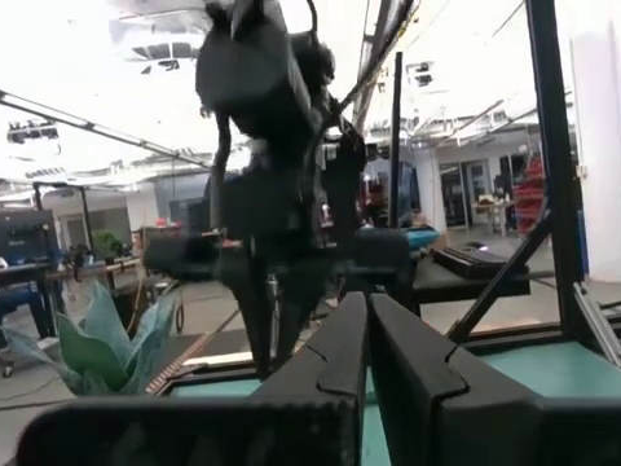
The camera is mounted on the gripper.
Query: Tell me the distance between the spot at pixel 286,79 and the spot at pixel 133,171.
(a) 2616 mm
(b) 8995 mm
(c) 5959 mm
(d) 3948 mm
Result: (c)
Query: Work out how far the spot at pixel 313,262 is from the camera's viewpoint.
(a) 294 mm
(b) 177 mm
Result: (a)
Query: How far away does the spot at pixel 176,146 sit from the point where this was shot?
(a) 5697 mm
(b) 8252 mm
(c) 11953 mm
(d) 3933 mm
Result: (a)
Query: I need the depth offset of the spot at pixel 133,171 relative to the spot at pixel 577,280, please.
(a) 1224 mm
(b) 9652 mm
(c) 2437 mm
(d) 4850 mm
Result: (d)
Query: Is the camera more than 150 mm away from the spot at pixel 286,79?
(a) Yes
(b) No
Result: (a)
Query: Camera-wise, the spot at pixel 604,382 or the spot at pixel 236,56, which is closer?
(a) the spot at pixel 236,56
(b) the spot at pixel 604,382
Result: (a)
